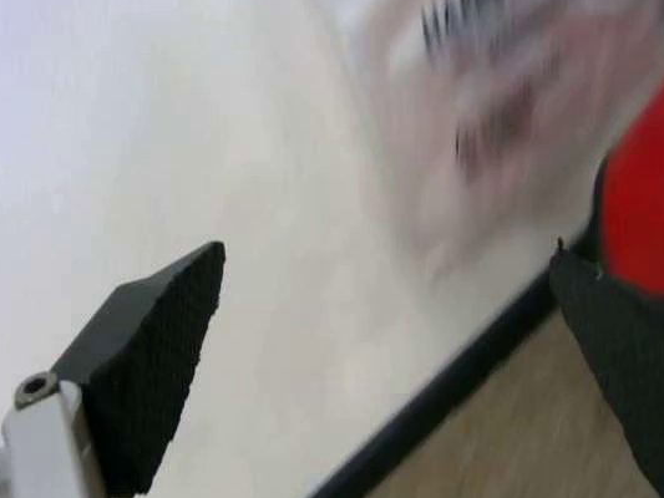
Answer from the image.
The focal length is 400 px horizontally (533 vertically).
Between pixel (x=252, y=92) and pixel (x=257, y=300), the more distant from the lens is pixel (x=257, y=300).
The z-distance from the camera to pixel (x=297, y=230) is 0.330 m.
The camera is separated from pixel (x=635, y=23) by 0.292 m.
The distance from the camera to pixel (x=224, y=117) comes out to 0.285 m.
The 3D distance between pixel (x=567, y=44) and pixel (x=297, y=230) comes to 0.226 m.
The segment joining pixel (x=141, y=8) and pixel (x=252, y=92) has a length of 0.076 m.
